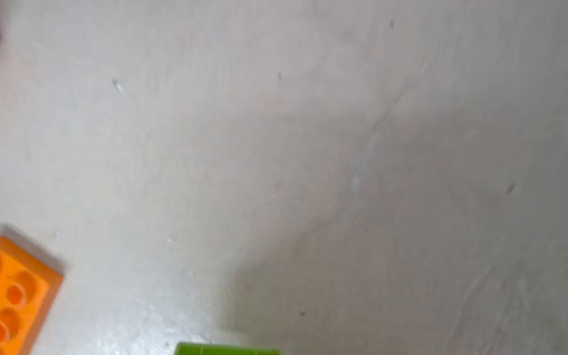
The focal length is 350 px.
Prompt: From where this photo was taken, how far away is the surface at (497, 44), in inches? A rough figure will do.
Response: 5

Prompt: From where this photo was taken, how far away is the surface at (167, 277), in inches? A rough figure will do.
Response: 5

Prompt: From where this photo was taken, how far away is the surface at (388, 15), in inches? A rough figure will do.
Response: 5

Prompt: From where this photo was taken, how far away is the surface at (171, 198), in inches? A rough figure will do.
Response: 5

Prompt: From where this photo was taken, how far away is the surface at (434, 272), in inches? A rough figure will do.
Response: 5

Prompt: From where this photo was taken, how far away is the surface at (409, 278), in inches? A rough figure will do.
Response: 5

